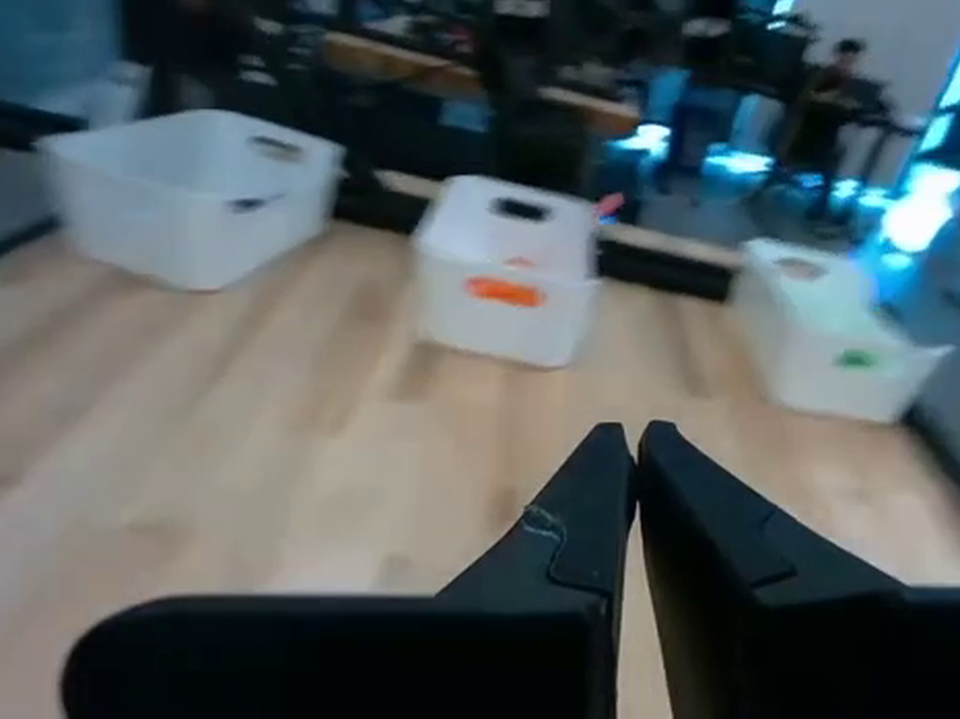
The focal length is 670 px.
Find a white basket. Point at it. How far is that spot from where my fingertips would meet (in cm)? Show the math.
Where the fingertips would meet: at (645, 460), depth ≈ 10.9 cm
White basket: at (151, 194), depth ≈ 46.1 cm
Forward = object depth - fingertip depth = 46.1 - 10.9 = 35.2 cm
Right of the fingertips ≈ -30.8 cm
Down from the fingertips ≈ -12.3 cm
Total distance = sqrt(forward^2 + right^2 + down^2) = sqrt(35.2^2 + (-30.8)^2 + (-12.3)^2) = 48.4 cm
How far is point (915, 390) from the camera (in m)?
0.562
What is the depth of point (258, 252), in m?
0.533
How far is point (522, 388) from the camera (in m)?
0.506
